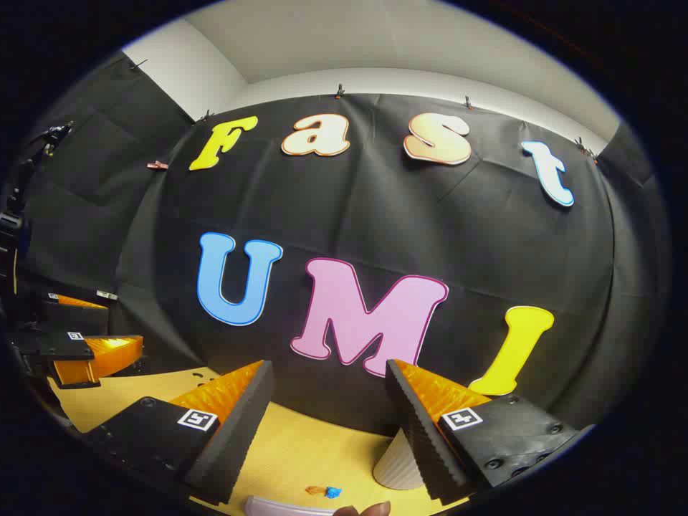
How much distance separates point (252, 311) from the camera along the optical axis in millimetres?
568

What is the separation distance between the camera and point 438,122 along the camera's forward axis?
0.48 metres

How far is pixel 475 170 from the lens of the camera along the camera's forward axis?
1.484ft

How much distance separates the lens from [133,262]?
53.8cm

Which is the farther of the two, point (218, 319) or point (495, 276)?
point (218, 319)

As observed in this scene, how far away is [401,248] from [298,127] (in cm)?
51.8

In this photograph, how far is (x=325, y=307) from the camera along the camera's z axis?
51.3cm

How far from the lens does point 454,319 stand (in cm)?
44.1

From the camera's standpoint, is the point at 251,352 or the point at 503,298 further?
the point at 251,352

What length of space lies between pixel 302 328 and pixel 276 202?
1.239 ft

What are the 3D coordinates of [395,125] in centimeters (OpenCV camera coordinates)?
(14.9, -41.3, 52.3)

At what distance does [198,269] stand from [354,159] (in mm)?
584

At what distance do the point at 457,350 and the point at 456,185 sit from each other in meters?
0.42

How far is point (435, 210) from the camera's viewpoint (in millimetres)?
474

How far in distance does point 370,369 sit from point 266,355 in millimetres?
290

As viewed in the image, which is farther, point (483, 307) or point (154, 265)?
point (154, 265)

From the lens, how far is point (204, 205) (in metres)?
0.63

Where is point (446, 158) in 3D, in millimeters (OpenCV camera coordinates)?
(253, -275, 473)

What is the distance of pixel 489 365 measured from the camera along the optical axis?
0.41 metres

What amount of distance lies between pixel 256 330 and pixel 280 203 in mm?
399

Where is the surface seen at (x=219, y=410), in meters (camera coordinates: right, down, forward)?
(-0.053, 0.075, 0.067)
